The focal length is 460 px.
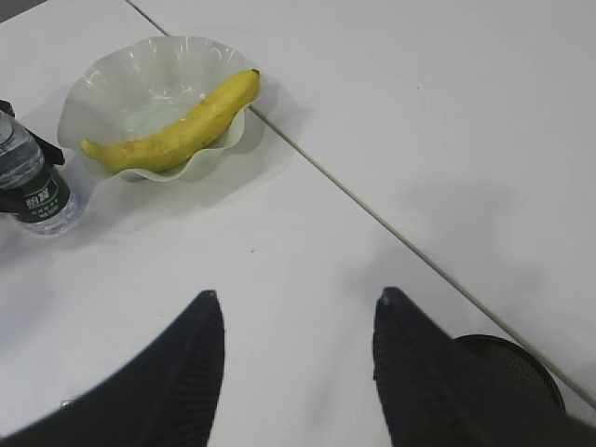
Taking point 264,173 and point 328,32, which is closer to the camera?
point 264,173

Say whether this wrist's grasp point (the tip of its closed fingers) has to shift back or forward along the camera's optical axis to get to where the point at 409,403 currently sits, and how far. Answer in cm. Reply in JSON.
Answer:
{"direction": "back", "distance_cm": 3.2}

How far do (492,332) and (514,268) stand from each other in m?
0.067

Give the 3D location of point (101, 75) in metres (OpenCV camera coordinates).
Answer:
(-0.236, -0.154, 0.545)

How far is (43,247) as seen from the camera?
1.573ft

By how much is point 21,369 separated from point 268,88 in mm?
401

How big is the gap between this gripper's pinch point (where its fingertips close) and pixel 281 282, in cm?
31.4

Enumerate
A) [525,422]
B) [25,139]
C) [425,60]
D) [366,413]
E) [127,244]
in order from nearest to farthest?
[525,422] < [366,413] < [25,139] < [127,244] < [425,60]

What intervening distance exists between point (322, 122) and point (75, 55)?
15.20 inches

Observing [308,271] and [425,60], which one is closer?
[308,271]

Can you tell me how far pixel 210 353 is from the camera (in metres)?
0.103

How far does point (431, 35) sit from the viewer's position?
609 mm

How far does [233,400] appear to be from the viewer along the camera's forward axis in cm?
37.6

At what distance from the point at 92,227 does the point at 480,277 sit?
39.2 centimetres

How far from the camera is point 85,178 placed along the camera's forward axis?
1.727 feet

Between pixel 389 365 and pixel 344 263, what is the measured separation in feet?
1.098

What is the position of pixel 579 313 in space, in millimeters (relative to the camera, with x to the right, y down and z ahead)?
(235, 91, 388)

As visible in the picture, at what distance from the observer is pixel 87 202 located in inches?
20.01

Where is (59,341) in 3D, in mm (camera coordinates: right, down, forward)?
(-219, 123, 418)

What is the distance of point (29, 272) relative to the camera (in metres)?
0.463

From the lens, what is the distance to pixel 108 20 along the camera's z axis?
2.301ft

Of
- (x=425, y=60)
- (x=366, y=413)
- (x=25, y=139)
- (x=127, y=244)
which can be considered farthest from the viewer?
(x=425, y=60)

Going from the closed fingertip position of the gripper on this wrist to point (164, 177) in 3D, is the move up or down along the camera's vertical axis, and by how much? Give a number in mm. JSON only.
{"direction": "up", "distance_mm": 55}

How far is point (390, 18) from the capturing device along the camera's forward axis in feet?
2.093

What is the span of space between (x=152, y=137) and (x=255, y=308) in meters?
0.224

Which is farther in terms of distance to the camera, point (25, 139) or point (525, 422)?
point (25, 139)

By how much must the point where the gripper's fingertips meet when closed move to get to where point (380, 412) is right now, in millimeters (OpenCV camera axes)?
(64, 136, 240)
